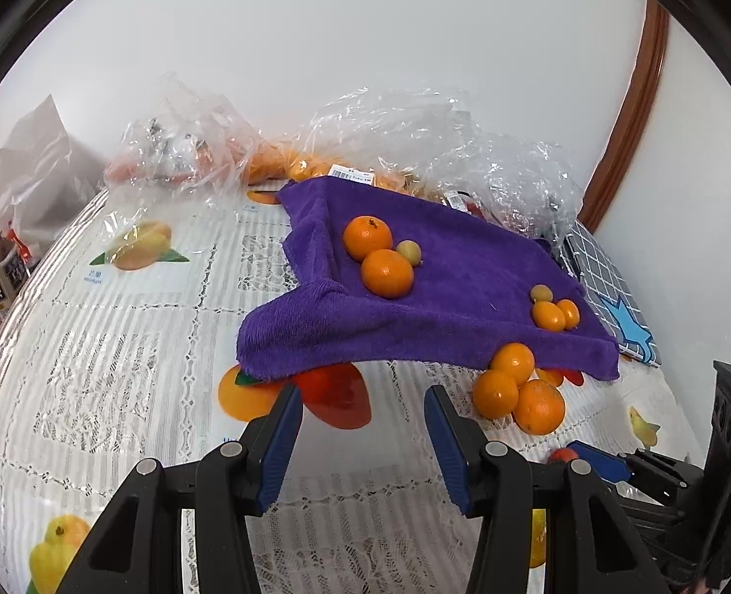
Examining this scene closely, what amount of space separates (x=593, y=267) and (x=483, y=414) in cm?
44.6

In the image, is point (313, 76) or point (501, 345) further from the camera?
point (313, 76)

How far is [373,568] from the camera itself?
0.294 ft

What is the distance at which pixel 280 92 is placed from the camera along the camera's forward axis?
353 mm

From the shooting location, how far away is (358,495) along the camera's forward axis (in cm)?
11.8

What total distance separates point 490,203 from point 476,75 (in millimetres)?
245

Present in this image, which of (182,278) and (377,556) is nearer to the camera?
(377,556)

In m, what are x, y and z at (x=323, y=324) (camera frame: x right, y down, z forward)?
(-0.022, 0.014, 0.157)

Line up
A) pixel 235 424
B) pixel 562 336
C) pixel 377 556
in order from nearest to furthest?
pixel 377 556, pixel 235 424, pixel 562 336

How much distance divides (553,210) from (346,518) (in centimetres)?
49.3

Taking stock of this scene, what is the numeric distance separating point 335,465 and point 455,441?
7.4cm

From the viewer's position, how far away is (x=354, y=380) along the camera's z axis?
17.0 cm

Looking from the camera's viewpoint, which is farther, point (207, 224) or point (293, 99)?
point (293, 99)

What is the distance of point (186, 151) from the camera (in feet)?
0.770

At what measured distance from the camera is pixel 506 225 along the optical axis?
42.7cm

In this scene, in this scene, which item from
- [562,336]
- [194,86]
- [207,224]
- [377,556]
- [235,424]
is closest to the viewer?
[377,556]

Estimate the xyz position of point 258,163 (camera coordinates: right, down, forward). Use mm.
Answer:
(-128, -162, 320)

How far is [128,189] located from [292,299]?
0.196 meters

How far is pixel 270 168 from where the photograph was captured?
35.0 cm

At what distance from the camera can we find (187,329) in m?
0.156

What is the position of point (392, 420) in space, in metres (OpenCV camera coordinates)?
(0.015, 0.068, 0.156)

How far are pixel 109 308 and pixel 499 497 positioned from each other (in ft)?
0.734

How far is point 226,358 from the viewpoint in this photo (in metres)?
0.151
